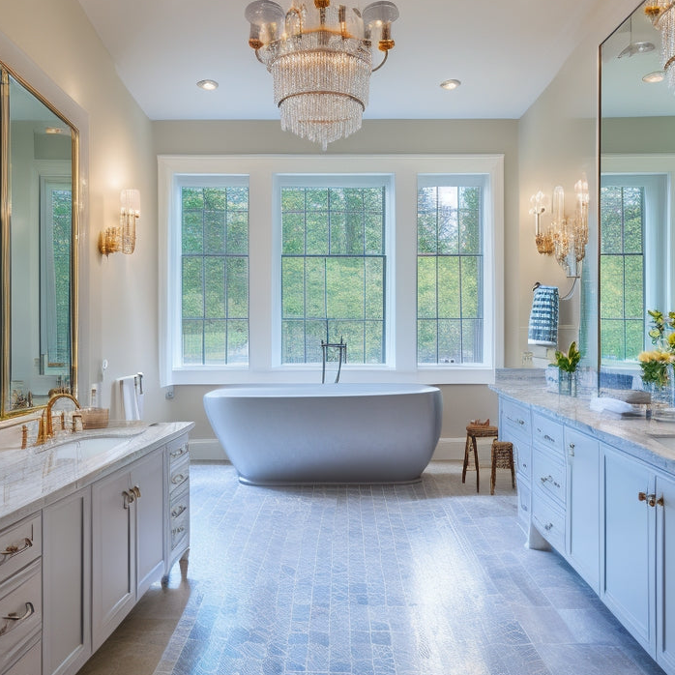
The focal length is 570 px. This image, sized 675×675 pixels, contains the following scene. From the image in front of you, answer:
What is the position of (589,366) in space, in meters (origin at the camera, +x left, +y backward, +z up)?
(-1.53, -3.49, -0.17)

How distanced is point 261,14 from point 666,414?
242 centimetres

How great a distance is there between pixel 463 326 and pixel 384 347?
736 mm

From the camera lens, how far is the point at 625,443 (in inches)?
76.3

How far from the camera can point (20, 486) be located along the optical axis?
1633 millimetres

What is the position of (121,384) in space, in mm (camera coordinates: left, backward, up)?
(1464, -3829, -317)

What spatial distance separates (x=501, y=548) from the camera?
3062 millimetres

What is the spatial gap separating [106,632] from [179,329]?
3413 mm

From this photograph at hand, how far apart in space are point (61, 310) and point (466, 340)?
3.41 meters

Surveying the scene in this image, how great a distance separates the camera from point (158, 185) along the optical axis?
16.1 ft

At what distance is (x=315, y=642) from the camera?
213 cm

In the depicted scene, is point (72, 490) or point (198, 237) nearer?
point (72, 490)

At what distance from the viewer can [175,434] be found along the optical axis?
2.56 metres

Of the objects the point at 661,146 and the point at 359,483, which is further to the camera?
the point at 359,483

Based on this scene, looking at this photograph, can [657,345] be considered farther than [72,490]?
Yes

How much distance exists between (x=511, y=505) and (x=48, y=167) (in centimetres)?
340

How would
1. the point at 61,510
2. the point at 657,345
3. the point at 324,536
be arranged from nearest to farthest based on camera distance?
the point at 61,510, the point at 657,345, the point at 324,536

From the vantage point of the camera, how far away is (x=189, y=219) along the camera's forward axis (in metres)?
5.12

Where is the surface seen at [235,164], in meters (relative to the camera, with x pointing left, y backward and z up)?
(0.90, -4.97, 1.51)

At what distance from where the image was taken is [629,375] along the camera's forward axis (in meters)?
2.95

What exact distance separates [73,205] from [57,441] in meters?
1.40

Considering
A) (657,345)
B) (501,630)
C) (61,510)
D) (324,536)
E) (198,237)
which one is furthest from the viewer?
(198,237)

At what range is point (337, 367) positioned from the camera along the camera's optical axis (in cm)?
510
